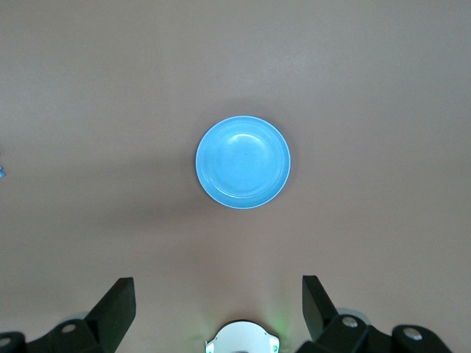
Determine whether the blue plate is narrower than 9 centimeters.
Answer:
Nope.
